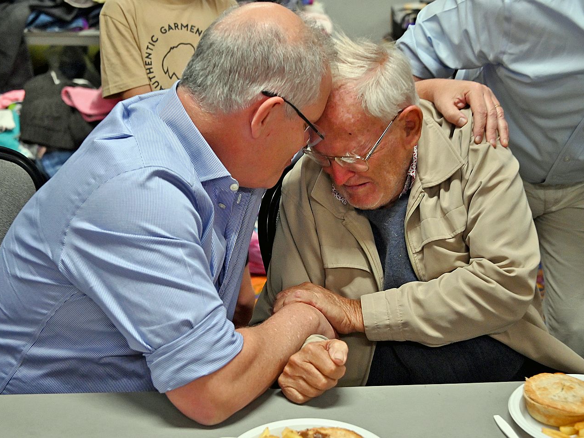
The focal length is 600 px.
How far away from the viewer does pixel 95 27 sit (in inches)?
134

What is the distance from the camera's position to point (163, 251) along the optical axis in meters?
1.11

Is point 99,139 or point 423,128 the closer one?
point 99,139

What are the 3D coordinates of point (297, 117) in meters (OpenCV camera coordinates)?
(0.01, -0.23, 1.34)

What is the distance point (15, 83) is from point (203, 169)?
111 inches

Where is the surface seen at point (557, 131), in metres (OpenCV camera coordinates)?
(0.85, -0.28, 1.90)

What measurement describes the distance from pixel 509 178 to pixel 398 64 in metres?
0.42

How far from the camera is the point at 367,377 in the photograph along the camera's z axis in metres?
1.67

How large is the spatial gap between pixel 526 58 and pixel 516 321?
824mm

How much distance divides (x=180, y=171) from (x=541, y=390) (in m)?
0.83

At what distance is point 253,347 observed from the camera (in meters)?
1.20

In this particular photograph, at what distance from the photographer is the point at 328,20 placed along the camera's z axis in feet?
10.5

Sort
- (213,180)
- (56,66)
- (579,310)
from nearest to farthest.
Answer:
1. (213,180)
2. (579,310)
3. (56,66)

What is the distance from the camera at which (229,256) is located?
57.8 inches

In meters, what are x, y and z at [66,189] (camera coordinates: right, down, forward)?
(-0.46, -0.06, 1.22)

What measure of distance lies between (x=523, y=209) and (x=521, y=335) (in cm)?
34

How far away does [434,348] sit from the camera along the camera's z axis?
1.60 meters

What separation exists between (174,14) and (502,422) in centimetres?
259

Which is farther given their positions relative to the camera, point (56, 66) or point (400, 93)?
point (56, 66)

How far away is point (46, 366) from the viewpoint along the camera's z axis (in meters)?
1.31

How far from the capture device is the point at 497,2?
1.80 metres

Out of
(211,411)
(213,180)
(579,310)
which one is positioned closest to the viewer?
(211,411)
